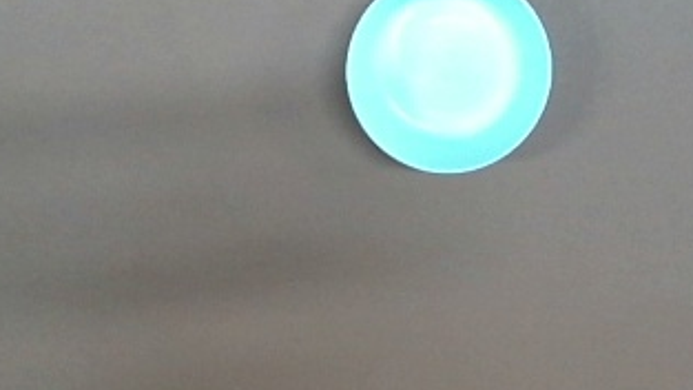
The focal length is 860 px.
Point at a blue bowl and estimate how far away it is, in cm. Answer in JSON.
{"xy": [450, 52], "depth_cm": 53.4}
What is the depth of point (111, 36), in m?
0.548
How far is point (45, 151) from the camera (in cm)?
57.4
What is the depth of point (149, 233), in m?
0.587
